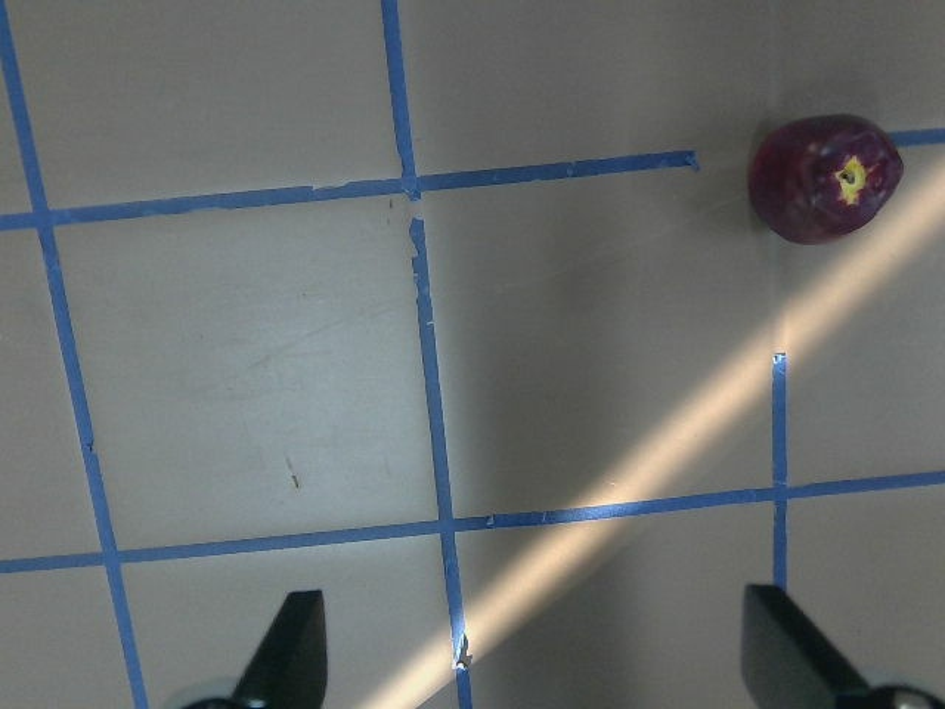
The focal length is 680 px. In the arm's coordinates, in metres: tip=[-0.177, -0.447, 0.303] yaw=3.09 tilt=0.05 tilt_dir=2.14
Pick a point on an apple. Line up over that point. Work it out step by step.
Apple: pixel (824, 170)
Where the gripper would land: (483, 370)
Offset right in the image ≈ 0.189 m
Offset up in the image ≈ 0.120 m
Image right, in the arm's axes = (cos(yaw), sin(yaw)) = (cos(3.09), sin(3.09)) = (-0.999, 0.052)
Image up, in the arm's axes = (-sin(yaw), cos(yaw)) = (-0.052, -0.999)
Move = offset right × image right + offset up × image up = 0.189 × (-0.999, 0.052) + 0.120 × (-0.052, -0.999) = (-0.195, -0.110) m
Goal = tip + move = (-0.177, -0.447) + (-0.195, -0.110) = (-0.372, -0.557) m
Length of the move = √((-0.195)² + (-0.110)²) = 0.224 m
Already lined up (within 0.02 m)? 0.224 ≥ 0.02, so no
